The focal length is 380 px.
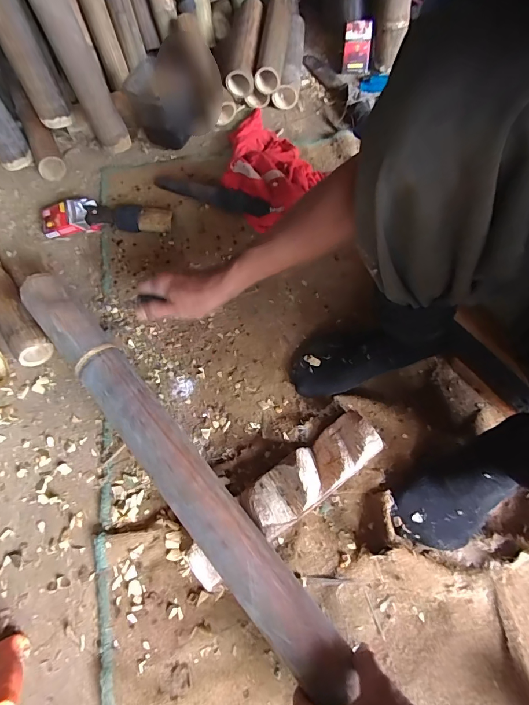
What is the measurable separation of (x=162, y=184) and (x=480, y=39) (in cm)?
69.9

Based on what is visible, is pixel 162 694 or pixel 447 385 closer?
pixel 162 694

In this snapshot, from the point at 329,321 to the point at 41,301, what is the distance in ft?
1.45

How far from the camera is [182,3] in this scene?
851 mm

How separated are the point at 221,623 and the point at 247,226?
0.64 meters

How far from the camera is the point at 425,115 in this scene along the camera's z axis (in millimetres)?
197

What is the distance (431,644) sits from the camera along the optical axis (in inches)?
18.73

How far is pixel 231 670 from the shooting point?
0.47 meters

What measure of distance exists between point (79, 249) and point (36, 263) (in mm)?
80

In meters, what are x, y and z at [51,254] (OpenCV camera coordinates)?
(-0.411, -0.189, 0.734)

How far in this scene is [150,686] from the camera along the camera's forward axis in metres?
0.47

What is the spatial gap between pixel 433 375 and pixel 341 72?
73.5cm

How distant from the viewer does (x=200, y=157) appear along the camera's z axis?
0.81m

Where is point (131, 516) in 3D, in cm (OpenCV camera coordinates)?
(-19.3, 23.8, 55.3)

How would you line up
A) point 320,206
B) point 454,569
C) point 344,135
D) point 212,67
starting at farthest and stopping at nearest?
point 212,67 > point 344,135 > point 454,569 > point 320,206

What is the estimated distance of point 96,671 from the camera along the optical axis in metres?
0.48

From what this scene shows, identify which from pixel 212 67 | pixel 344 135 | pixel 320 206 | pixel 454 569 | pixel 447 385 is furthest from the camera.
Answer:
pixel 212 67

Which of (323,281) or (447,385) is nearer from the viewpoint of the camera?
(447,385)

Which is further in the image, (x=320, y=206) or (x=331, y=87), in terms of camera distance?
(x=331, y=87)

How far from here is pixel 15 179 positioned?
80.4 cm

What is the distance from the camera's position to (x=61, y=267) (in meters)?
0.72

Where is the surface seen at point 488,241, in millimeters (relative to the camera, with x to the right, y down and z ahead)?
(140, -70, 237)

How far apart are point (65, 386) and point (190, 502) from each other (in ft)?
1.08
